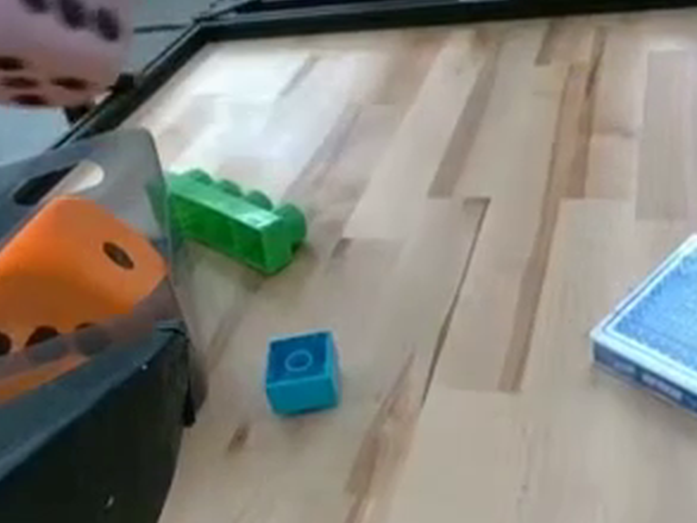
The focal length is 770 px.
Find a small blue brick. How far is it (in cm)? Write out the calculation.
Position in the image: (303, 355)
Edge pixels: (295, 335), (307, 410)
Span in pixels = sqrt((307 - 295)^2 + (410 - 335)^2) = 76 px
Physical span: about 3.7 cm
Depth = focal length * physical span / span in pixels = 770 * 3.7 / 76 = 37.5 cm
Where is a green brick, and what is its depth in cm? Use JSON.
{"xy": [229, 219], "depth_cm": 47.2}
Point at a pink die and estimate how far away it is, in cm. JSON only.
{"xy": [13, 5], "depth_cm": 33.1}
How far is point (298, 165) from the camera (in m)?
0.568
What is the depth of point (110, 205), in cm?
44.5
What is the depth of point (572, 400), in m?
0.347
